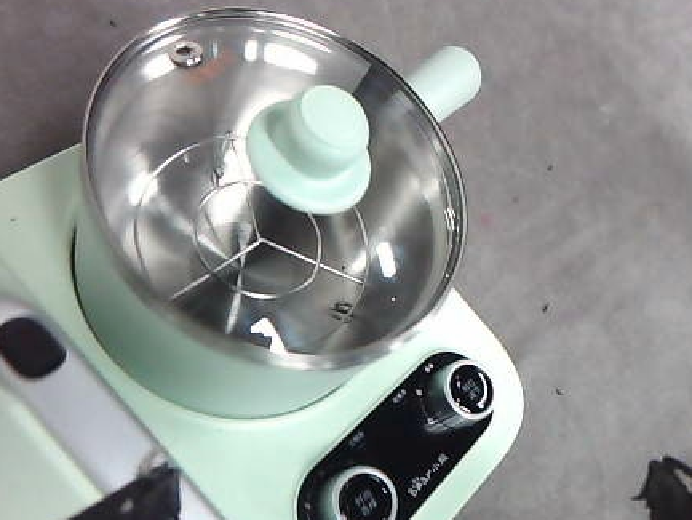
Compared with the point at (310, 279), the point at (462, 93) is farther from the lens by 0.093 meters.
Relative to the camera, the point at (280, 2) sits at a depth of 0.536 meters.
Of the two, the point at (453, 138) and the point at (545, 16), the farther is the point at (545, 16).
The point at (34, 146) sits 0.420 meters from the camera.
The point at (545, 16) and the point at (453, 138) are 0.190 meters apart.
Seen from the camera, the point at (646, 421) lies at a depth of 0.500 meters.
